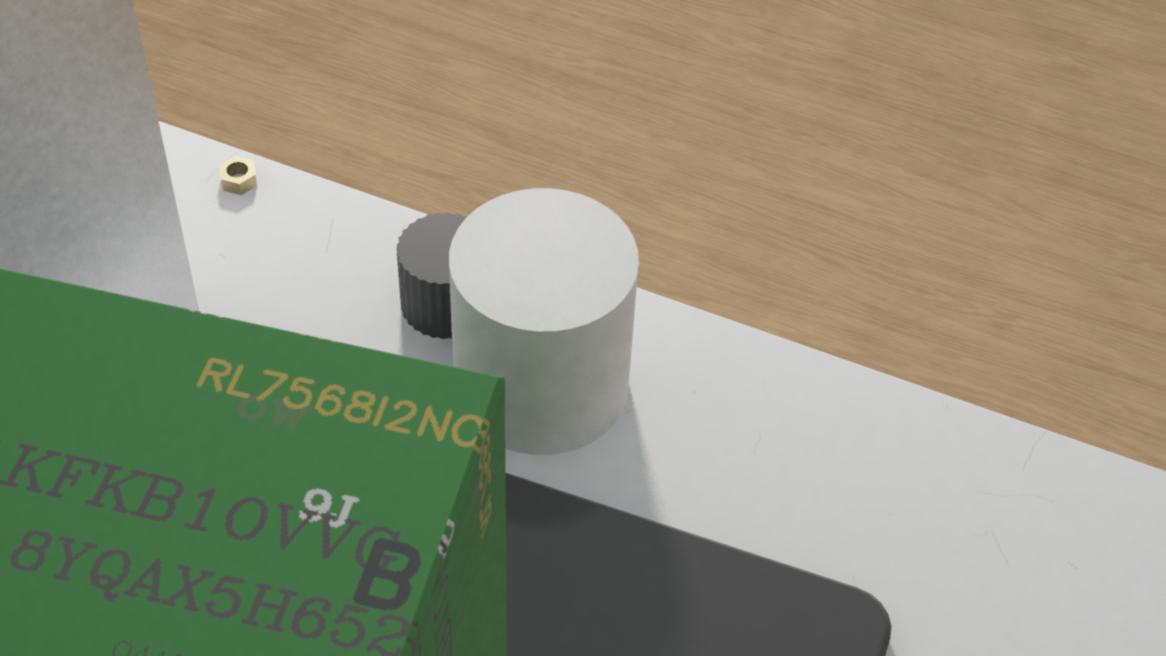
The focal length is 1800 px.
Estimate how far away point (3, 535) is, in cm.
24.6
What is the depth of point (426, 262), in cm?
46.4
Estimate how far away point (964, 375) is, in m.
1.417
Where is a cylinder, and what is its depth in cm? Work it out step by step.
Position in the image: (546, 313)
Opposite edges: (543, 188), (543, 454)
Apparent size = 454 - 188 = 266 px
True size ~ 6.7 cm
Depth = focal length * true size / apparent size = 1800 * 6.7 / 266 = 45.3 cm
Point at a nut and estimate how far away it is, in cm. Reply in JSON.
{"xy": [236, 169], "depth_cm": 51.1}
